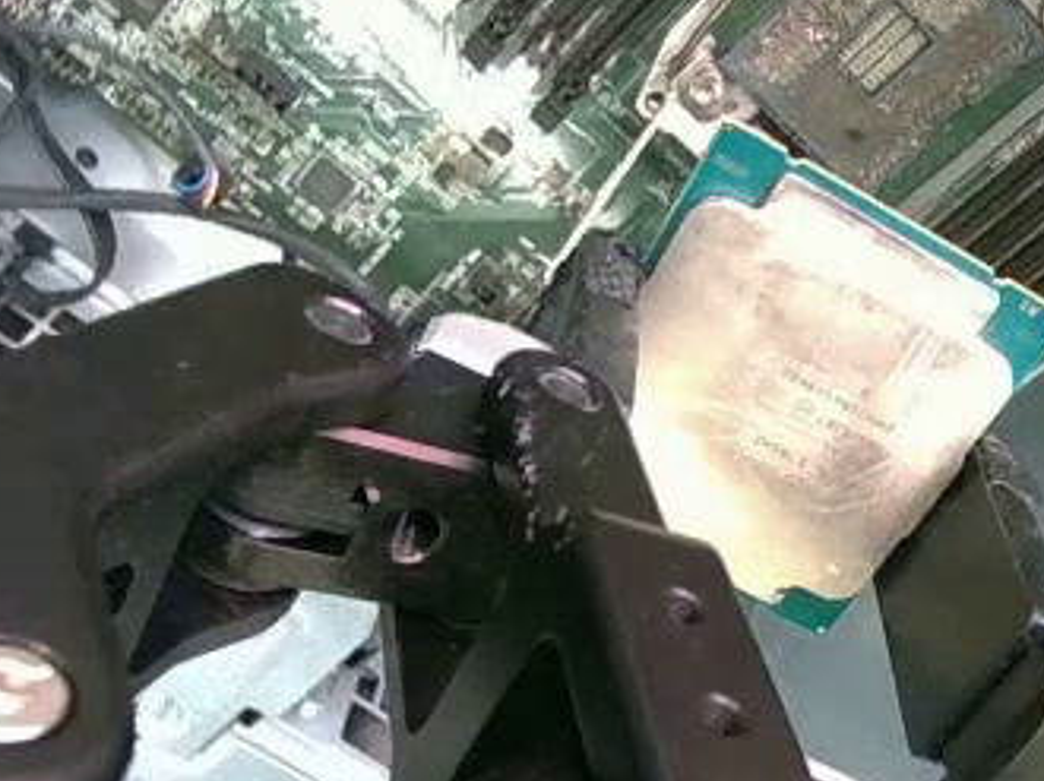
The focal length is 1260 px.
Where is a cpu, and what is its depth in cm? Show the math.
Position in the image: (836, 406)
Edge pixels: (644, 296), (951, 479)
Size in pixels = √((951 − 644)² + (479 − 296)²) = 357 px
Real size ≈ 4.2 cm
Depth = focal length × real size / size in pixels = 1260 × 4.2 / 357 = 14.8 cm
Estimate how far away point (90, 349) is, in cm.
8.5
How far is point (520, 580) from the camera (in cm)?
9.6
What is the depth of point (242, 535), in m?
0.099
